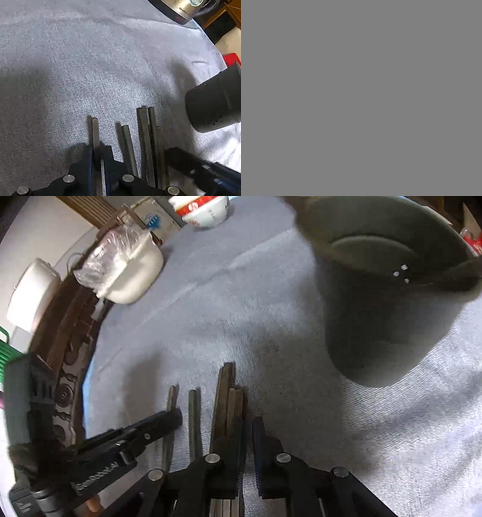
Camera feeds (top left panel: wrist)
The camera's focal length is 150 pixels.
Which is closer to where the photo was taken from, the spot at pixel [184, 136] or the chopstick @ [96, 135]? chopstick @ [96, 135]
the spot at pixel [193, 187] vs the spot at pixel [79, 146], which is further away spot at pixel [193, 187]
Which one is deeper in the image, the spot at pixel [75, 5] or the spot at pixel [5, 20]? spot at pixel [75, 5]
